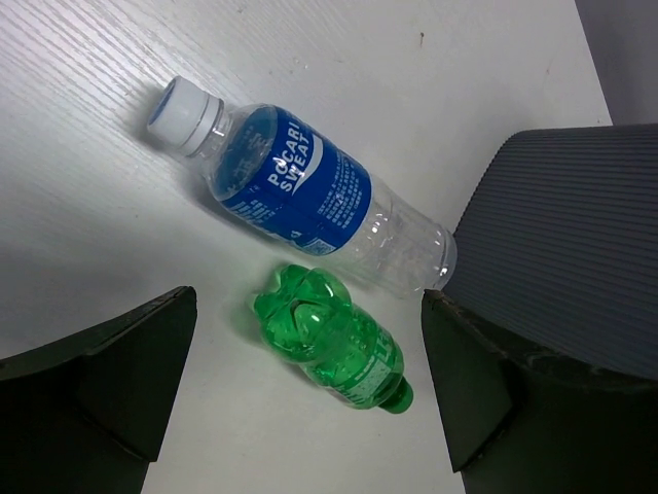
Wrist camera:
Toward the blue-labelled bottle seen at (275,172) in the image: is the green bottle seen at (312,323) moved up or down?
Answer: up
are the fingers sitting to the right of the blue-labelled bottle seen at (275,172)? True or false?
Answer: true
